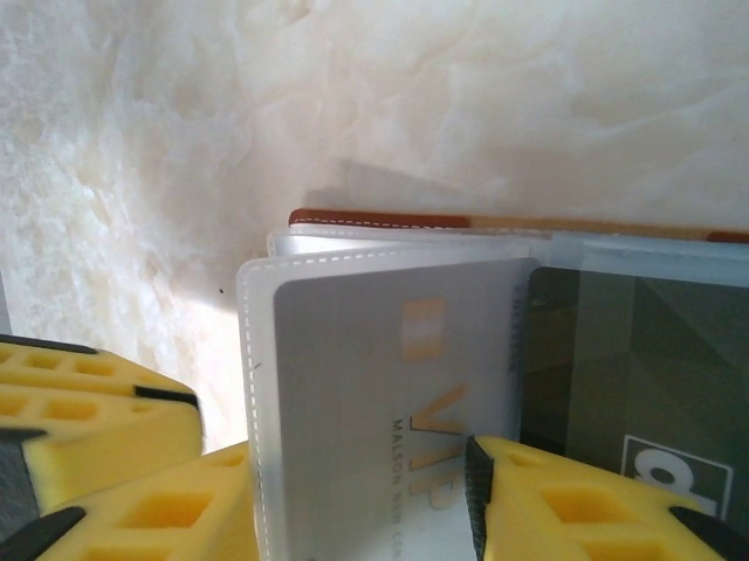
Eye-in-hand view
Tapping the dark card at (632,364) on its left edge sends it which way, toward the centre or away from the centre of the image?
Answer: Away from the centre
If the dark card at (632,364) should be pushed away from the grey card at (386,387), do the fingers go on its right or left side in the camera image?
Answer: Left
